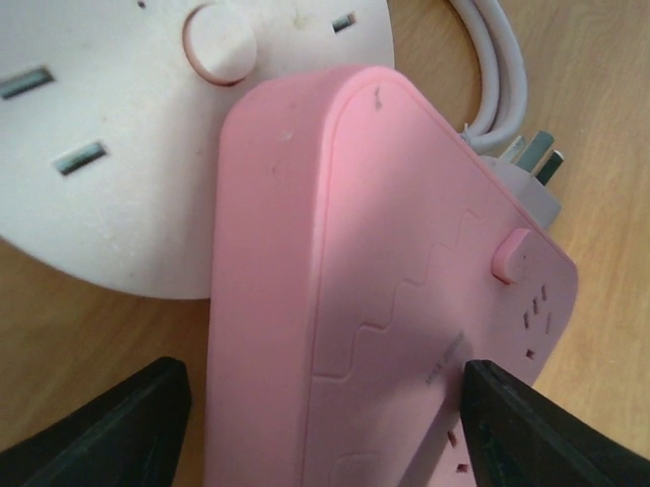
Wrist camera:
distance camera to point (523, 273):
0.106 m
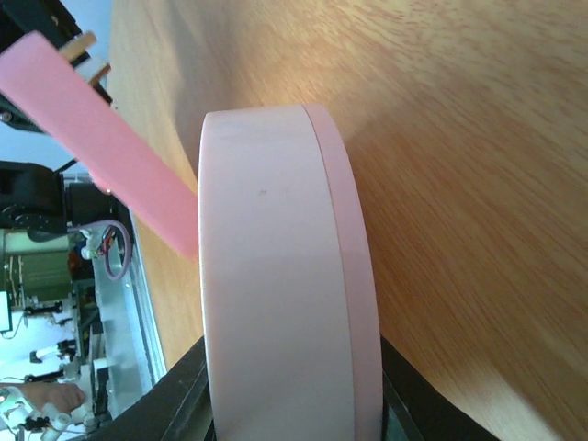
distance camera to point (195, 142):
0.263 m
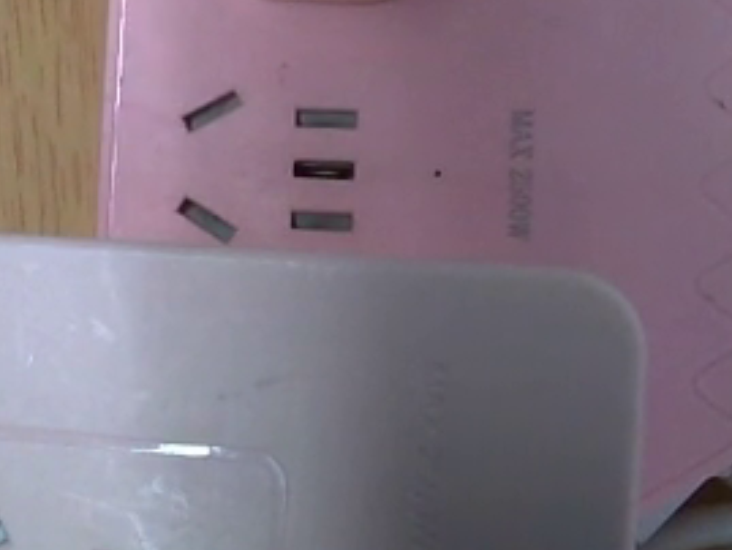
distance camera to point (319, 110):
0.133 m
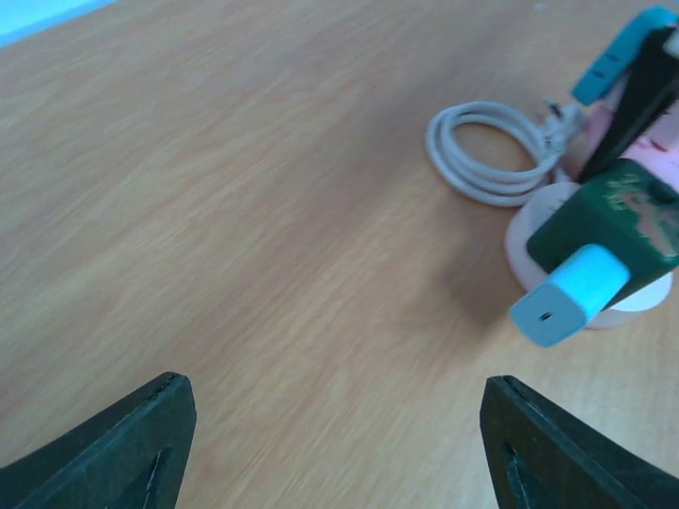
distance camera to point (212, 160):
0.289 m
